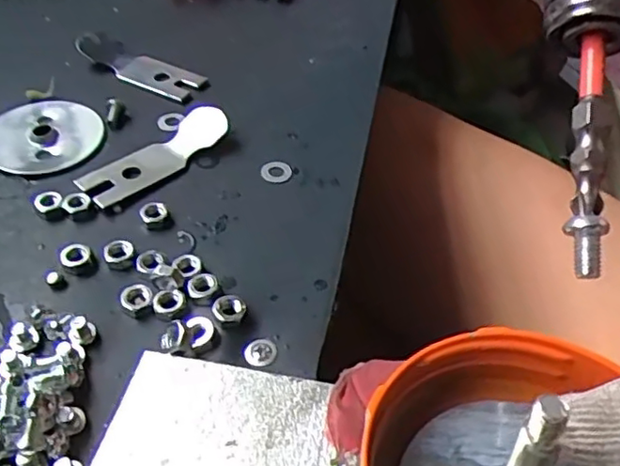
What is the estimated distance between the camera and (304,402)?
0.572 feet

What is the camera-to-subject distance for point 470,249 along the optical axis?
383mm

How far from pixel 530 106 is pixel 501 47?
16.5cm

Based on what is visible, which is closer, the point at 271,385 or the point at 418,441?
the point at 418,441

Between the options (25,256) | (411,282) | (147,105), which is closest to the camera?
(25,256)

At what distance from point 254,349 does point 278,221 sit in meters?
0.056

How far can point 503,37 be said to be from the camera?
1024mm

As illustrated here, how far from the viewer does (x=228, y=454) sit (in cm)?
16.4

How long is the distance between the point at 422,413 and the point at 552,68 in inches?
46.93

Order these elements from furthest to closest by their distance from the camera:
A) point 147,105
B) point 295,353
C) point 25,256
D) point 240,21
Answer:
point 240,21
point 147,105
point 25,256
point 295,353

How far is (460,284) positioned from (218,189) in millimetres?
194

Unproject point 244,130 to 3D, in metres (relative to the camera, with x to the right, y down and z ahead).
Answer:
(-0.027, -0.043, 0.265)

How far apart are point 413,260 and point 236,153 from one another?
0.155 m

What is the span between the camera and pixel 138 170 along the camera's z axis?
0.245 metres

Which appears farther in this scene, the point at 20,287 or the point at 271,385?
the point at 20,287

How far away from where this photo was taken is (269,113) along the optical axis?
27.4 centimetres

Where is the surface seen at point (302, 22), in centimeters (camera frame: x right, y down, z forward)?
(-0.4, -11.1, 33.3)

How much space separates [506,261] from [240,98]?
20.2 cm

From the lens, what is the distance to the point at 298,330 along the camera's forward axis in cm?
19.8

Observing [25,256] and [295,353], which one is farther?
[25,256]

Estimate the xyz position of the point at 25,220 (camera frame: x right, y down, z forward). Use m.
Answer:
(-0.102, -0.005, 0.226)

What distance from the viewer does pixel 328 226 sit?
0.228 meters

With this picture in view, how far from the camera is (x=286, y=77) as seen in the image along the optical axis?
29.6 centimetres
